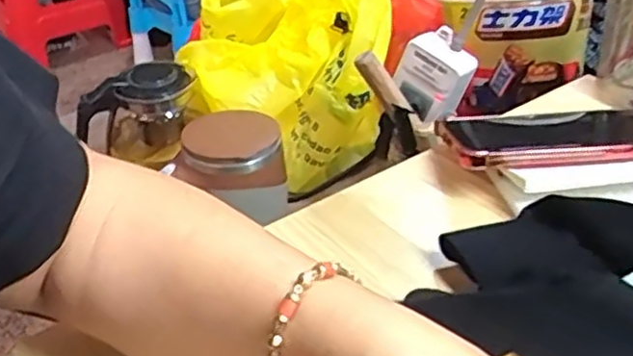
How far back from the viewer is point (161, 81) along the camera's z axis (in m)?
0.711

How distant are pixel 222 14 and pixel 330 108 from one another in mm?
178

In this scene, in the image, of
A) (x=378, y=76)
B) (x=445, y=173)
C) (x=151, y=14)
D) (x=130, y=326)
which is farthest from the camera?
(x=151, y=14)

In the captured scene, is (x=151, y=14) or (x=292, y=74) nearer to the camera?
(x=292, y=74)

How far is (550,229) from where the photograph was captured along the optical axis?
1.325 ft

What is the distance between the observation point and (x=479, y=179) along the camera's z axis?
18.70 inches

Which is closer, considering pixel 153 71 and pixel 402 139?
pixel 402 139

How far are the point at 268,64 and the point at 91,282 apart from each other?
45.3 centimetres

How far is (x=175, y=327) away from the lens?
0.281m

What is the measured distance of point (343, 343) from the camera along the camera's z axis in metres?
0.241

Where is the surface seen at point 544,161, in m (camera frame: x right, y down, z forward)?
(0.141, -0.011, 0.453)

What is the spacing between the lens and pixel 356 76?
0.664m

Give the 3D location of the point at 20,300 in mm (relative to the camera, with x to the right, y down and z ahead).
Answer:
(-142, 59, 326)

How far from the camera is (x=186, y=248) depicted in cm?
28.4

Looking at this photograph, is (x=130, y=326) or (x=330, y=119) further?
(x=330, y=119)

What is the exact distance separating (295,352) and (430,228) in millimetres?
200

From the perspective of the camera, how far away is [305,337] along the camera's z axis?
251 millimetres

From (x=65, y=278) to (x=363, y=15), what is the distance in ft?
1.488

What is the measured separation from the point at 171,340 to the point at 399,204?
0.213 metres

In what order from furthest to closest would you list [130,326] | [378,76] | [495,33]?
[495,33]
[378,76]
[130,326]

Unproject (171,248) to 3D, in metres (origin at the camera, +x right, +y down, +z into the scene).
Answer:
(-0.060, 0.029, 0.285)

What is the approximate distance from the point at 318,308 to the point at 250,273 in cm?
3.2

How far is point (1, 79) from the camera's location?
257mm
